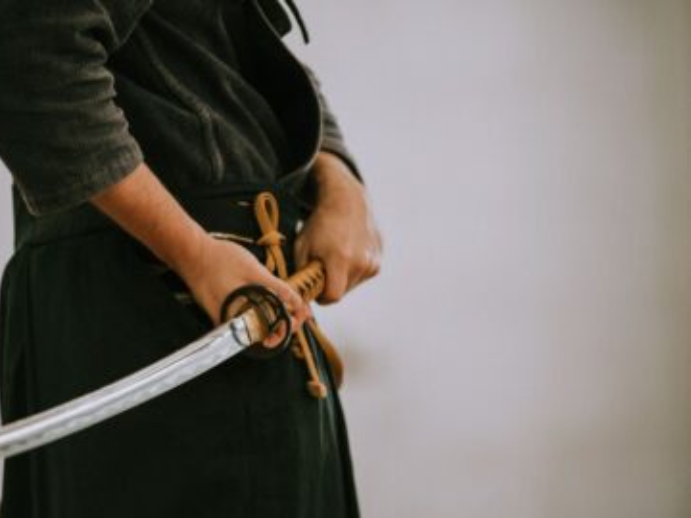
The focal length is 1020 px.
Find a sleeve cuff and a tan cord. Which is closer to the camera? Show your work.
Sleeve cuff: at (83, 183), depth: about 107.6 cm
Tan cord: at (281, 271), depth: about 128.2 cm
Compare the depths: 107.6 < 128.2
Closer: sleeve cuff
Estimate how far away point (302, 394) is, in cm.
126.1
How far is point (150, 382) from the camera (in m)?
1.05
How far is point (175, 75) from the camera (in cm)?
124.5
